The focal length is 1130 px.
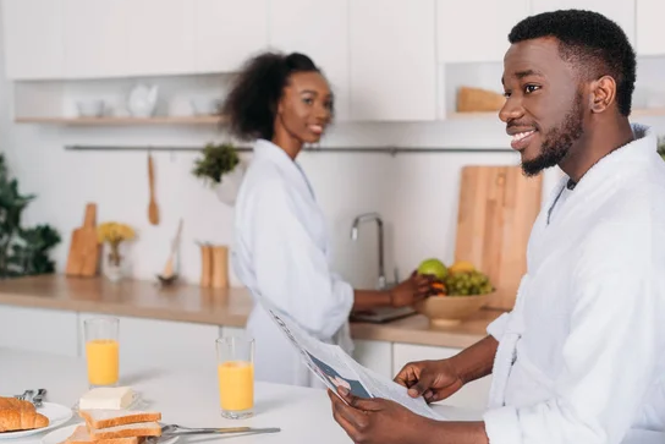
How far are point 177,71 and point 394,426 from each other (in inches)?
105

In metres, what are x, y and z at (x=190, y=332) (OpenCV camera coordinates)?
(-0.50, 0.38, 3.93)

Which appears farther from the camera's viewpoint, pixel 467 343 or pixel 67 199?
pixel 67 199

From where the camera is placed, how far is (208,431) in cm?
201

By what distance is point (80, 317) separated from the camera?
421cm

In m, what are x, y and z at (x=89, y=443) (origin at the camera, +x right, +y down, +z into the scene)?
(-0.41, 0.37, 1.90)

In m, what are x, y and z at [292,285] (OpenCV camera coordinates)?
(-0.12, 0.19, 3.30)

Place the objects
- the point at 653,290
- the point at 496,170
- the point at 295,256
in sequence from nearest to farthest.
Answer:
the point at 653,290 < the point at 295,256 < the point at 496,170

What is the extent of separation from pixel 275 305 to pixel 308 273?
0.48 ft

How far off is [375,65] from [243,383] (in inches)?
71.8

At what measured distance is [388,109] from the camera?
3753 millimetres

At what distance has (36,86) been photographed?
480 cm

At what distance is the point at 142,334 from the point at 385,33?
1.38 m

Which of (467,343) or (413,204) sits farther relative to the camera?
(413,204)

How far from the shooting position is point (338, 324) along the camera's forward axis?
3401 millimetres

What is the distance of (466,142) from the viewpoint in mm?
3985

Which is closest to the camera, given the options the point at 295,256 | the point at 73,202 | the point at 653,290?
the point at 653,290

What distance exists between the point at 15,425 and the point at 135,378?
1.57 feet

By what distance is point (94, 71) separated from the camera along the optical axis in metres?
4.45

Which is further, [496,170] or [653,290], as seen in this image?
[496,170]

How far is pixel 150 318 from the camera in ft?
13.3

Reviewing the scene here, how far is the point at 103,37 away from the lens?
4400 mm

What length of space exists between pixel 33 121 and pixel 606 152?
3313 mm
